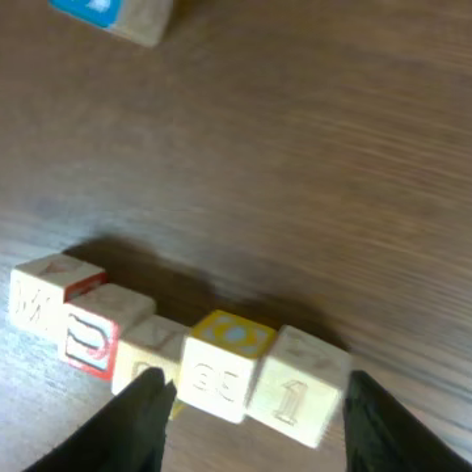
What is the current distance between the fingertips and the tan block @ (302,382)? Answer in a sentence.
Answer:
From the fingertips, the distance to the tan block @ (302,382) comes to 2.7 inches.
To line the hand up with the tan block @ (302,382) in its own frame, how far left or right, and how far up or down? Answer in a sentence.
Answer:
The alignment correction needed for the tan block @ (302,382) in gripper coordinates is 0.7 inches right and 1.7 inches down.
